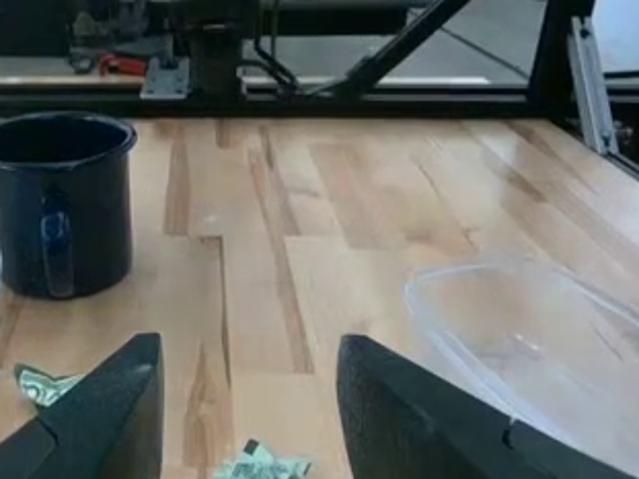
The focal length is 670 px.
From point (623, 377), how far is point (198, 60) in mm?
504

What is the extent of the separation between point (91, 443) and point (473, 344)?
13.89 inches

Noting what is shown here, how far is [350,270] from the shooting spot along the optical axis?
1.526 ft

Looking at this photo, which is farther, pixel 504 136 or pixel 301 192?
pixel 504 136

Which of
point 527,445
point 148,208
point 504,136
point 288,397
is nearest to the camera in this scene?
point 527,445

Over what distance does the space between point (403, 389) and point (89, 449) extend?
41 millimetres

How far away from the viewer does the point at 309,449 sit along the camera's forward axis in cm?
31.5

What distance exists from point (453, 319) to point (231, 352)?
0.449 ft

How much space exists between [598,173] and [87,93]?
0.529 m

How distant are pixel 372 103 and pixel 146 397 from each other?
0.700 meters

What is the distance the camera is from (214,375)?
0.354 meters

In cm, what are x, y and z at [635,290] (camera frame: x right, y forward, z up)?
(20.1, 47.7, -3.4)

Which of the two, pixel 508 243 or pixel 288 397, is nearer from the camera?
pixel 288 397

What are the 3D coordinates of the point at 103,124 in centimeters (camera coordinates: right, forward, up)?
(-14.0, 41.6, 7.5)

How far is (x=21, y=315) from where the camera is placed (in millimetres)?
378

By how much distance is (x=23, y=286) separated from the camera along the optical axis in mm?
392

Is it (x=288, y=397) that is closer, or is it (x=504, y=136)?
(x=288, y=397)

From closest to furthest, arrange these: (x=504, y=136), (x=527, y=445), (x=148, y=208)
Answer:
1. (x=527, y=445)
2. (x=148, y=208)
3. (x=504, y=136)

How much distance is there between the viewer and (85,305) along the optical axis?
1.295 ft

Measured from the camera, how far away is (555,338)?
41.6 centimetres

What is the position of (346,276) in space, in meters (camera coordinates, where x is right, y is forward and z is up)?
(0.016, 0.457, -0.025)

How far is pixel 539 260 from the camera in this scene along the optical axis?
502 mm

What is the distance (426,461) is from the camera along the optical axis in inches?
3.07
